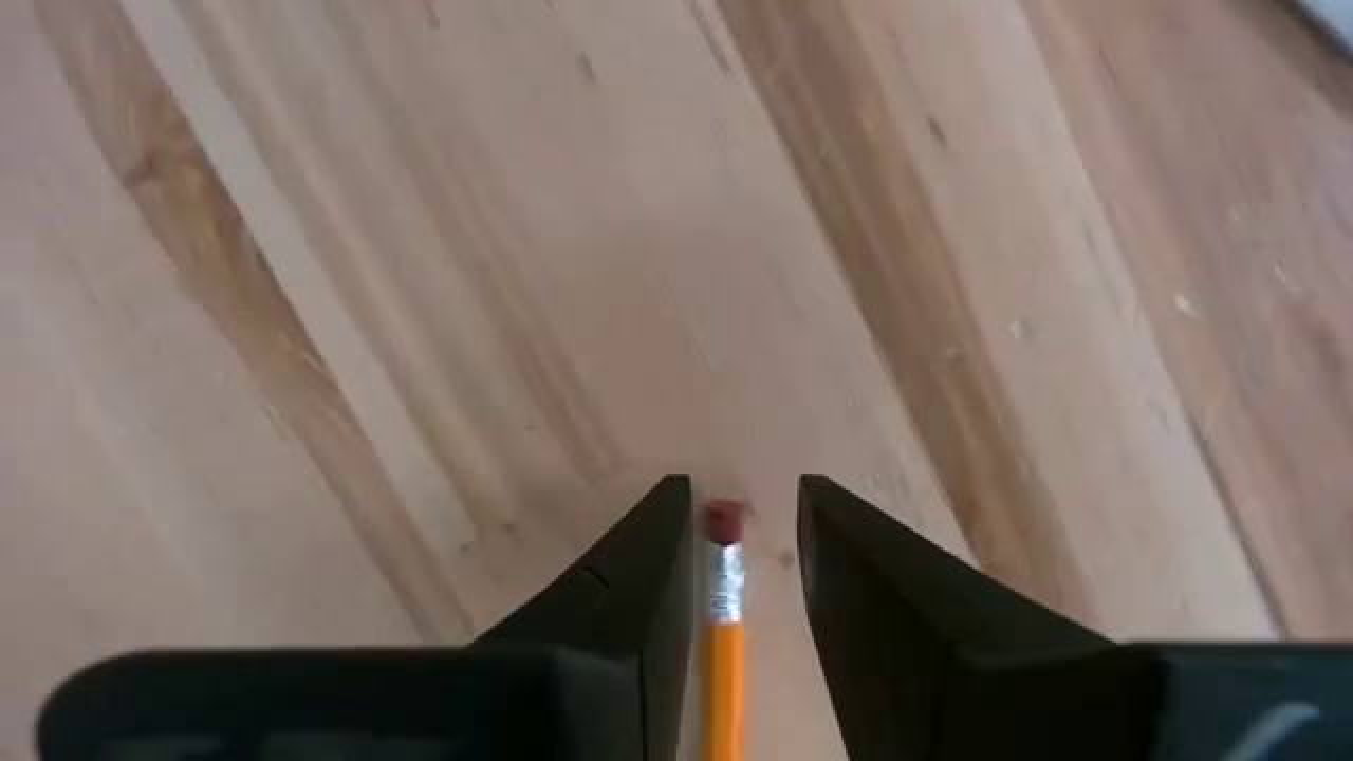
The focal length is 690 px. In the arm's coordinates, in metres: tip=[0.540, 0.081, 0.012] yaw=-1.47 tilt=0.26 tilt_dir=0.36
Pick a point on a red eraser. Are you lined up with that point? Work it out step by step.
Red eraser: at (726, 510)
Spot straight below the gripper: (753, 486)
Gap right in the image ≈ -0.004 m
Gap up in the image ≈ -0.005 m
Image right, in the arm's axes = (cos(yaw), sin(yaw)) = (cos(-1.47), sin(-1.47)) = (0.101, -0.995)
Image up, in the arm's axes = (-sin(yaw), cos(yaw)) = (0.995, 0.101)
Move = gap right × image right + gap up × image up = -0.004 × (0.101, -0.995) + (-0.005) × (0.995, 0.101) = (-0.005, 0.003) m
Target = tip + move = (0.540, 0.081) + (-0.005, 0.003) = (0.535, 0.084) m
Length of the move = √((-0.005)² + 0.003²) = 0.006 m
Lined up (within 0.02 m)? 0.006 < 0.02, so yes
